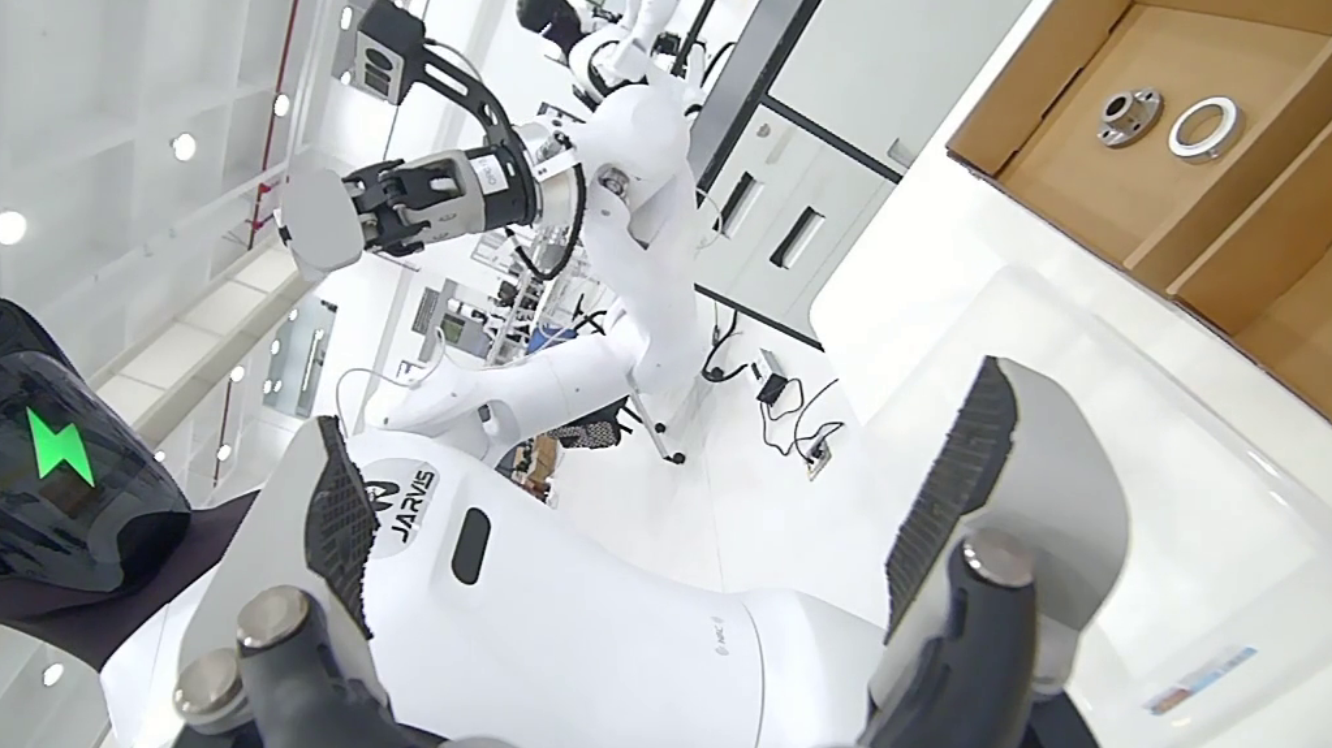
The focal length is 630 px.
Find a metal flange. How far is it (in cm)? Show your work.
Location: (1126, 115)
Endpoints: (1103, 141), (1154, 90)
Size in the image = √((1154 − 1103)² + (141 − 90)²) = 72 px
Real size ≈ 5.7 cm
Depth = focal length × real size / size in the image = 630 × 5.7 / 72 = 49.9 cm
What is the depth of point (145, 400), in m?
3.904
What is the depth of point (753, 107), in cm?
97.6
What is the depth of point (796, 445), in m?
2.410
